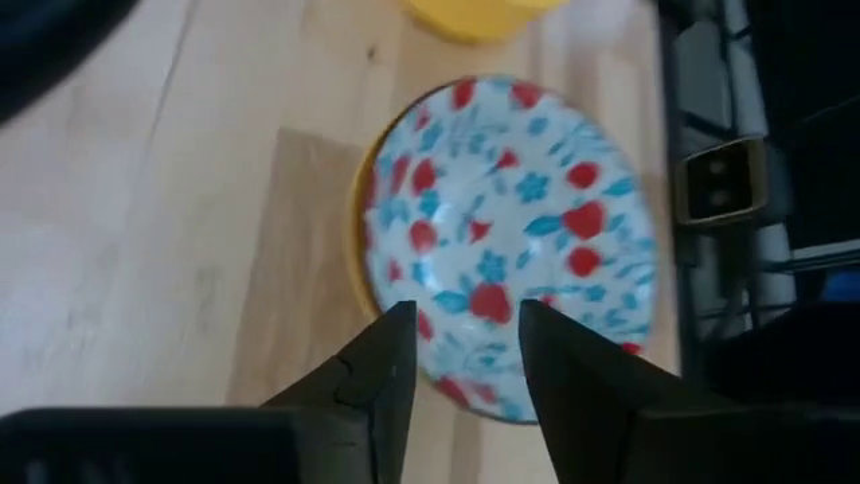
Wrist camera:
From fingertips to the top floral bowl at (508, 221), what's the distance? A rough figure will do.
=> About 98 mm straight-line.
